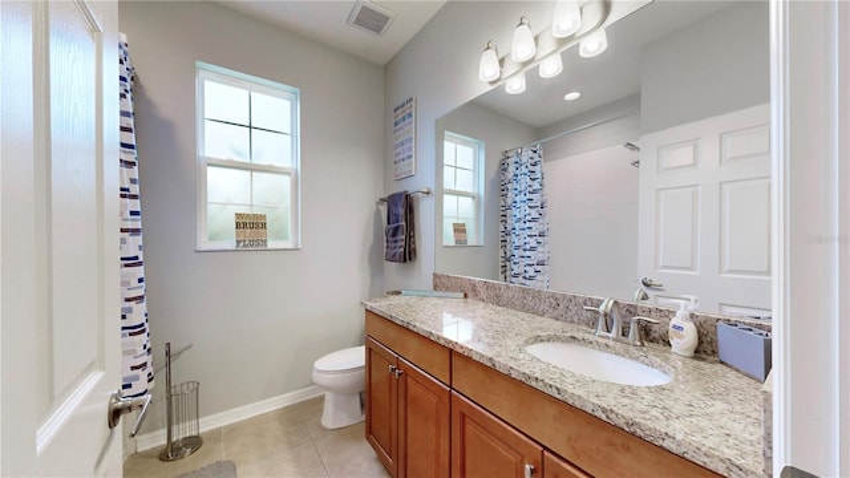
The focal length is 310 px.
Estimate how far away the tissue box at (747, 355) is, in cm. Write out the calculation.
Edge pixels: (718, 321), (763, 382)
Physical size ≈ 19.7 cm
Apparent size = √((763 - 718)² + (382 - 321)²) = 76 px
Distance = focal length × physical size / apparent size = 310 × 19.7 / 76 = 80.4 cm
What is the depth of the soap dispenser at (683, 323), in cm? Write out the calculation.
Edge pixels: (685, 297), (689, 357)
Physical size ≈ 18.6 cm
Apparent size = √((689 - 685)² + (357 - 297)²) = 60 px
Distance = focal length × physical size / apparent size = 310 × 18.6 / 60 = 96.1 cm
